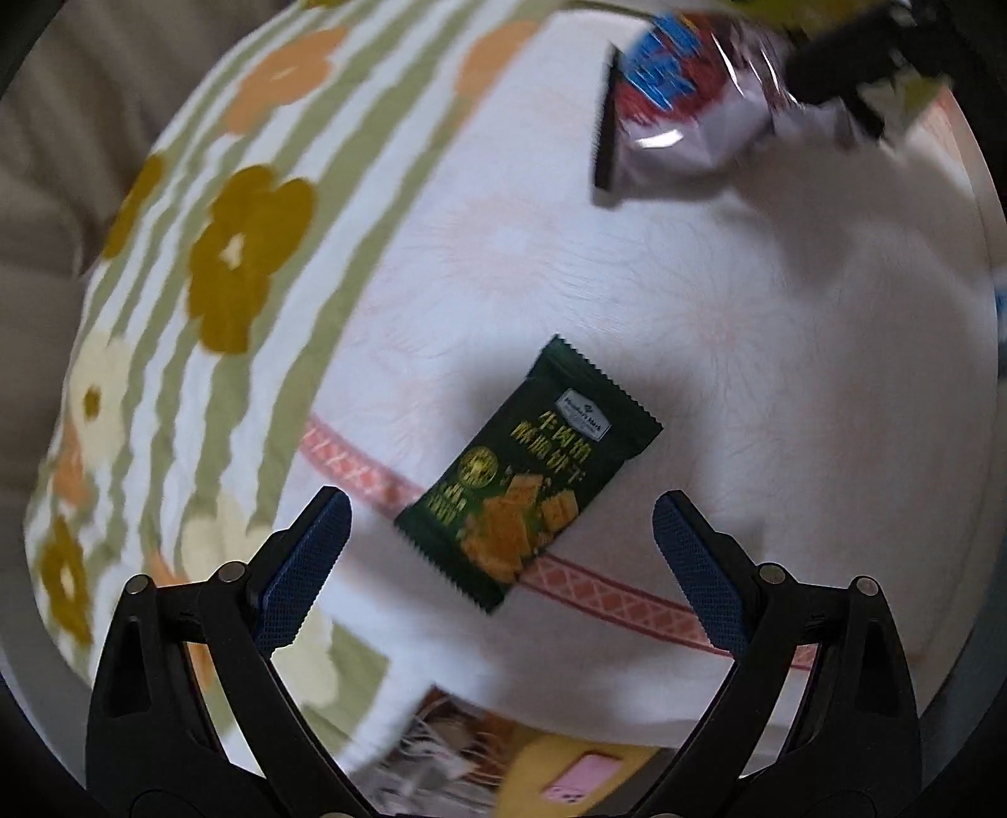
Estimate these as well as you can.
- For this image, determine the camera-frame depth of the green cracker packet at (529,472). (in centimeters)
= 14.0
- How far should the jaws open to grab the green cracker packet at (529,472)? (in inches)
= 2.0
